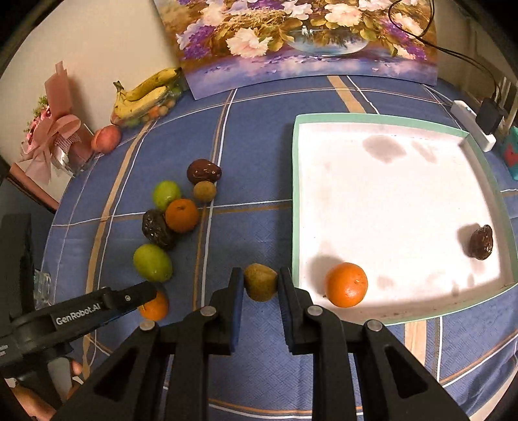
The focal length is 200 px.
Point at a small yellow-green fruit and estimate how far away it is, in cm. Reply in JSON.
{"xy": [259, 278], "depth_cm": 12.2}
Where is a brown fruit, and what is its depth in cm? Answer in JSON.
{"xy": [202, 170], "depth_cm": 22.4}
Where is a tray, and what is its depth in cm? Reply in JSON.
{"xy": [392, 196], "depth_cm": 17.5}
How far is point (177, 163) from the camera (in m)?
0.282
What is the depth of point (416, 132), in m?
0.189
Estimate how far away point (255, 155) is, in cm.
24.4
